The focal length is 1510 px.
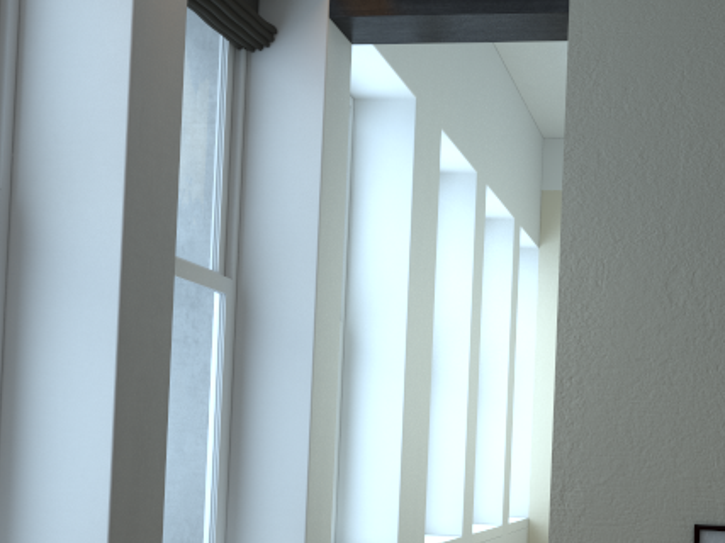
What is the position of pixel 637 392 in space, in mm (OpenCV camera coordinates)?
(975, 430, 5304)

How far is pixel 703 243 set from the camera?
5.32 metres

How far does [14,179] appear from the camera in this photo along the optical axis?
411 cm

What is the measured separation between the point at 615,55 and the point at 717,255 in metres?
0.81

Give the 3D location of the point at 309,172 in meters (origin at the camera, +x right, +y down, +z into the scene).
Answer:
(-0.21, -0.39, 5.98)

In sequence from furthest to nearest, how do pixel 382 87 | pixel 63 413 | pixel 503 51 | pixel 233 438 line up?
pixel 503 51 → pixel 382 87 → pixel 233 438 → pixel 63 413

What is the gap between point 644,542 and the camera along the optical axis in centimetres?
523

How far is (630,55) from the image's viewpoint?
5461mm

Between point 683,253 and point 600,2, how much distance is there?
0.96 meters

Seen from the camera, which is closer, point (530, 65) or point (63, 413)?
point (63, 413)

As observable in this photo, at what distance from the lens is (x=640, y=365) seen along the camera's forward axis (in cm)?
531

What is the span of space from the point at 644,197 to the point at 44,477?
2457 millimetres

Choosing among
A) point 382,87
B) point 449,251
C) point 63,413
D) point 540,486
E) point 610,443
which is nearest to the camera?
point 63,413

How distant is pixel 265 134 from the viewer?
6.05 metres

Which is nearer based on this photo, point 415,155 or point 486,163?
point 415,155

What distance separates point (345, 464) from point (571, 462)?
8.05ft

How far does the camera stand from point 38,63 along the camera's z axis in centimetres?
413

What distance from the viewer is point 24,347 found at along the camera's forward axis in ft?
13.3

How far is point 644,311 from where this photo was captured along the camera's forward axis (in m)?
5.34

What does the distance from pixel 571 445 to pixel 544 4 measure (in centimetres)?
172

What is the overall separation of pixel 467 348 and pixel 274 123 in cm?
383

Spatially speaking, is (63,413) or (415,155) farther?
(415,155)

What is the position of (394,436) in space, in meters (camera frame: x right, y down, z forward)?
(0.16, 0.84, 7.57)
